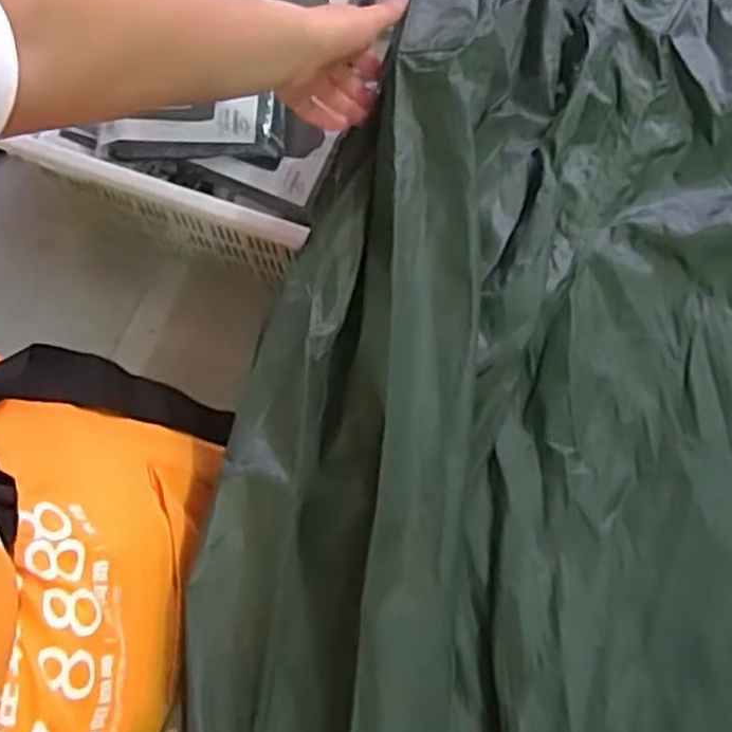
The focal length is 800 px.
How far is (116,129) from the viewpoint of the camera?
109.5cm

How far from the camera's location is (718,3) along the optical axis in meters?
0.566

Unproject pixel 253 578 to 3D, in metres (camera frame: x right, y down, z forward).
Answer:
(-0.060, 0.107, 0.428)

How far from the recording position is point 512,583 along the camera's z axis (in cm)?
45.4

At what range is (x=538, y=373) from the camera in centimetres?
49.5

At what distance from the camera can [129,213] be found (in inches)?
48.96

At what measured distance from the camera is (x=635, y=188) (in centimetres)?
52.8

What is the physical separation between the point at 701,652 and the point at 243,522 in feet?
0.815

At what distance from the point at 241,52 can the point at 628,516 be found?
33.9 cm

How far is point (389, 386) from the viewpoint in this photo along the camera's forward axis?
1.499 ft

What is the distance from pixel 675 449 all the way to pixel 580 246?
0.134m

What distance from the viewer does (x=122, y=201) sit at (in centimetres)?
123.2

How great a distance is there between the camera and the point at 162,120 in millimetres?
1104

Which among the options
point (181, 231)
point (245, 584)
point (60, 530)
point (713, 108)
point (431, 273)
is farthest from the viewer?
point (181, 231)

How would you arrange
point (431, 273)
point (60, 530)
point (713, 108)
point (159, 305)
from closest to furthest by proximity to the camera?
1. point (60, 530)
2. point (431, 273)
3. point (713, 108)
4. point (159, 305)

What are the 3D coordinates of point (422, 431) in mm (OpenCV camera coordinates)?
(30, 34, 452)

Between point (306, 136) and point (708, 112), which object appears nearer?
point (708, 112)

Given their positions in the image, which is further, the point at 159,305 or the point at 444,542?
the point at 159,305

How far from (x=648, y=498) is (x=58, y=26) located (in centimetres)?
39.4

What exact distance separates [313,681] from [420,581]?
0.073 metres

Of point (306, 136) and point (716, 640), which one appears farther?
point (306, 136)

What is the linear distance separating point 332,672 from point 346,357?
6.61 inches

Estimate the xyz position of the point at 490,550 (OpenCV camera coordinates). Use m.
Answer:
(0.068, 0.100, 0.467)
